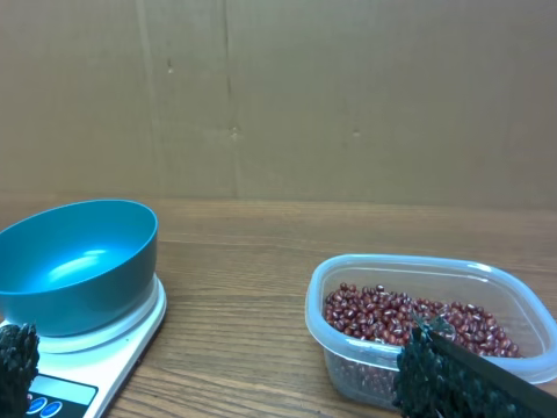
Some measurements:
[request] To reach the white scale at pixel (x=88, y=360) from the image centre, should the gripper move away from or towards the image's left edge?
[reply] towards
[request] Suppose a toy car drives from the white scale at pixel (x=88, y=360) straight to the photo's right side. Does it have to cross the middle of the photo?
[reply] yes
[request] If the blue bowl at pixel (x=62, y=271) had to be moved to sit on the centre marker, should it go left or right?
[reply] right
